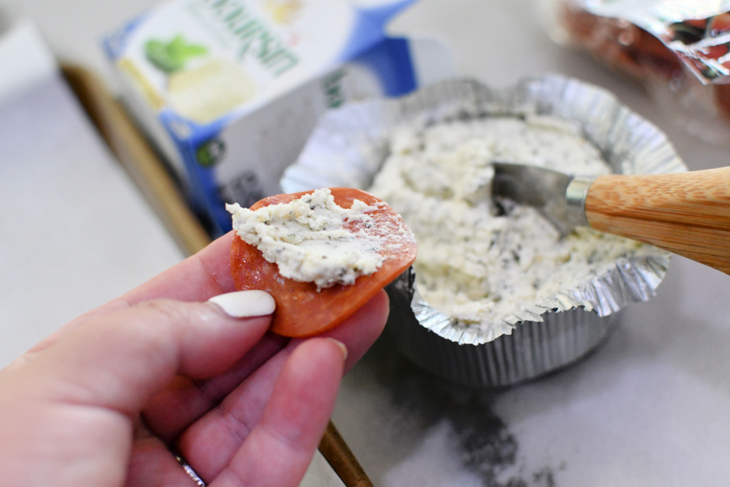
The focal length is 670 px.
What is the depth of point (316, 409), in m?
0.123
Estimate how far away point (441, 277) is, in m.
0.172
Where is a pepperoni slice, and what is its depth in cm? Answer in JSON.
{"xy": [334, 299], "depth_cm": 13.1}
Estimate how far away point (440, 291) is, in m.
0.169
